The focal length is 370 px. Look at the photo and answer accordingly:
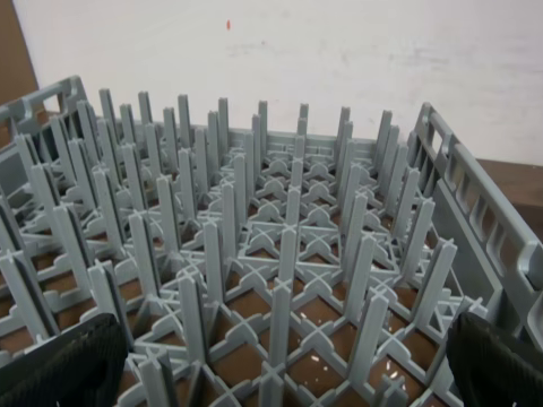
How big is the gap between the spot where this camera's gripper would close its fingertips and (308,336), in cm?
17.6

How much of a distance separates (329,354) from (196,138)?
0.27 metres

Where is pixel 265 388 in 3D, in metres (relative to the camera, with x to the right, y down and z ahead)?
(-0.004, 0.111, 0.220)

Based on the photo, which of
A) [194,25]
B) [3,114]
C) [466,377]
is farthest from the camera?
[194,25]

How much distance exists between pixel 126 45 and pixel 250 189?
35.1cm

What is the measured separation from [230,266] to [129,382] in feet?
0.39

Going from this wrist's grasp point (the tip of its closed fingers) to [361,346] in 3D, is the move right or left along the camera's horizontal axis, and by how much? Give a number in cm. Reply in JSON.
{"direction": "right", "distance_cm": 5.2}

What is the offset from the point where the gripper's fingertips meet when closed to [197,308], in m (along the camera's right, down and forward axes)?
(-0.046, 0.028, 0.124)

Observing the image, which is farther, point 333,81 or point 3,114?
point 333,81

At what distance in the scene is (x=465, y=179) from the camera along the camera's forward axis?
33.5cm

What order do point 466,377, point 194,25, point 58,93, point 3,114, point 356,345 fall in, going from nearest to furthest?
point 466,377 < point 356,345 < point 3,114 < point 58,93 < point 194,25

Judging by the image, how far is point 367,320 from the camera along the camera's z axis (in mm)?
204

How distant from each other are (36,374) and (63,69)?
68.9 cm

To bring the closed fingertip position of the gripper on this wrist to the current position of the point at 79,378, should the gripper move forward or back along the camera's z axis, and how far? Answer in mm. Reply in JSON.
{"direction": "back", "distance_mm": 19}

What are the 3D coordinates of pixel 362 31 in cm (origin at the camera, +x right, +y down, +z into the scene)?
(12.8, -24.3, 51.1)

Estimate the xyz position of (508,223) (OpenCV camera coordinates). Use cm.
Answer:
(16.7, 1.4, 25.2)

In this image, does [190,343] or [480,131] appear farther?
[480,131]

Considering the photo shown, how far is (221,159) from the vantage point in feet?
1.62

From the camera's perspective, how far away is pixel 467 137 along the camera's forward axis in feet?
1.83

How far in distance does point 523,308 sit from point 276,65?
1.500 feet

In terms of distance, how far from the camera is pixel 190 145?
50.7 centimetres

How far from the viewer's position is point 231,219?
1.038 feet

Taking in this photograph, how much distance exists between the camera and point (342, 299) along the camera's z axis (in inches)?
12.05

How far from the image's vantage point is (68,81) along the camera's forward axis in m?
0.49

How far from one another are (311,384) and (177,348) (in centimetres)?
9.4

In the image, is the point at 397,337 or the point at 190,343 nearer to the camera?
the point at 190,343

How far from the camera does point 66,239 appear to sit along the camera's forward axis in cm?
26.5
